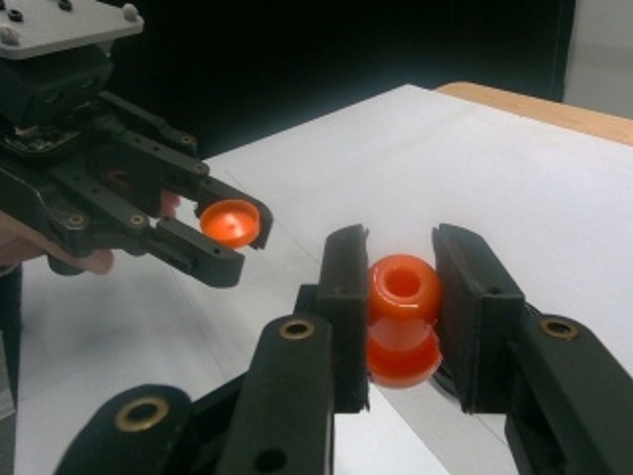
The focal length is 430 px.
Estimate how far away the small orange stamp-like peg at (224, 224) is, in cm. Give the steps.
True size ≈ 2.6 cm
Opposite edges: (200, 224), (258, 224)
Size in the image = 258 − 200 = 58 px
Depth = focal length × true size / size in the image = 430 × 2.6 / 58 = 19.3 cm
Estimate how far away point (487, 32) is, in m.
1.098
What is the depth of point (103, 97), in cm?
21.6
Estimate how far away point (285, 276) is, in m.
0.311
